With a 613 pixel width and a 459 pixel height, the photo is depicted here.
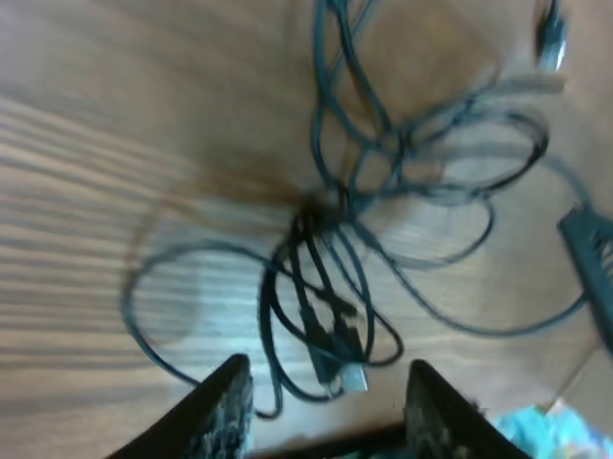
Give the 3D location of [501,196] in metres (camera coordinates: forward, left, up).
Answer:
(0.311, -0.151, 0.025)

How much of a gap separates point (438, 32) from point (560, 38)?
10.4 cm

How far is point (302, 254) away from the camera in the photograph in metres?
0.237

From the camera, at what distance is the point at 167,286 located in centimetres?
20.5

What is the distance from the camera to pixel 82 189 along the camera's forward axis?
0.163m

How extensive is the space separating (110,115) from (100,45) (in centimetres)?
2.4

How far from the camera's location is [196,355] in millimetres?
239

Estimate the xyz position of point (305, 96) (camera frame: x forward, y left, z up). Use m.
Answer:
(0.187, 0.000, 0.060)

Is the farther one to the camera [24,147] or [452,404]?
[24,147]

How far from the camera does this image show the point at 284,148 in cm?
19.6

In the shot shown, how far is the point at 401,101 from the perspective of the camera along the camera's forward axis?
0.705 ft

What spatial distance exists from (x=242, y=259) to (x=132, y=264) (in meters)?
0.053

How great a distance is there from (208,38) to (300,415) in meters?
0.284

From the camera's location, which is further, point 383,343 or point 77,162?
point 383,343

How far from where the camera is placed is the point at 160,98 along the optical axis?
159mm

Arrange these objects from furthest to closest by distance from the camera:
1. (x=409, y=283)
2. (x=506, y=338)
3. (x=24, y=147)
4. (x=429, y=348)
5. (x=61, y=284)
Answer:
(x=506, y=338) > (x=429, y=348) > (x=409, y=283) > (x=61, y=284) > (x=24, y=147)

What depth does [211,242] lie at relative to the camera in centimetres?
20.4
